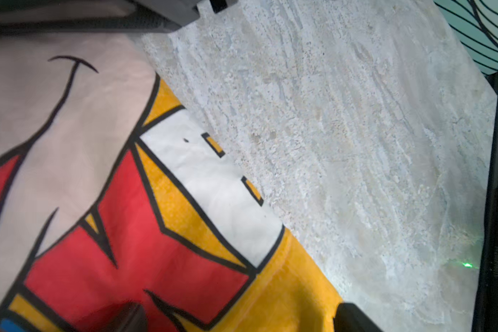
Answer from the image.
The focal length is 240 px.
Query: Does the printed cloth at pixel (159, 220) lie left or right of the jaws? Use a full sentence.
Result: The side of the gripper that the printed cloth at pixel (159, 220) is on is the left.
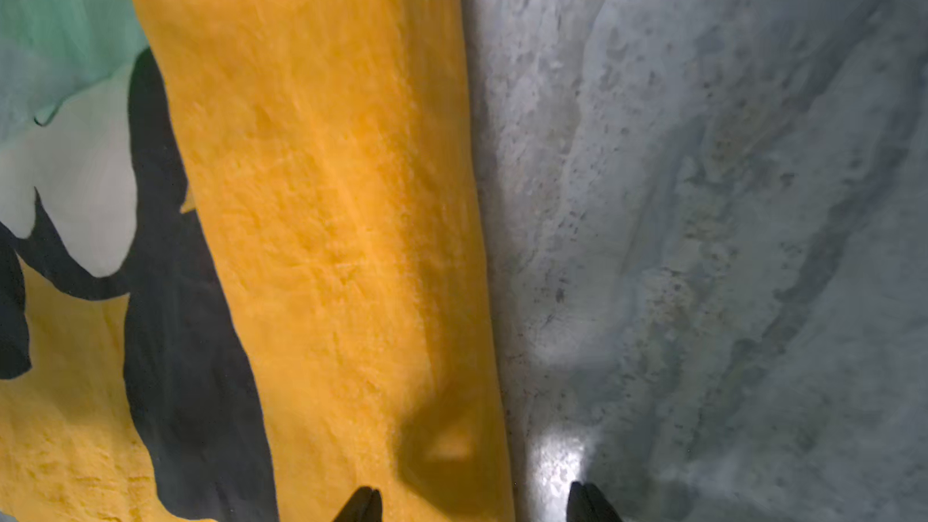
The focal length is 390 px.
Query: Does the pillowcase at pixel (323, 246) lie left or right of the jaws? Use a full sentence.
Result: The side of the gripper that the pillowcase at pixel (323, 246) is on is the left.
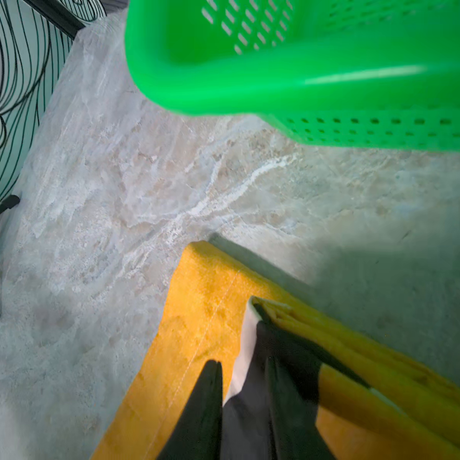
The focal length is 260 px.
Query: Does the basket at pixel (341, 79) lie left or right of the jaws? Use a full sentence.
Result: The side of the gripper that the basket at pixel (341, 79) is on is the right.
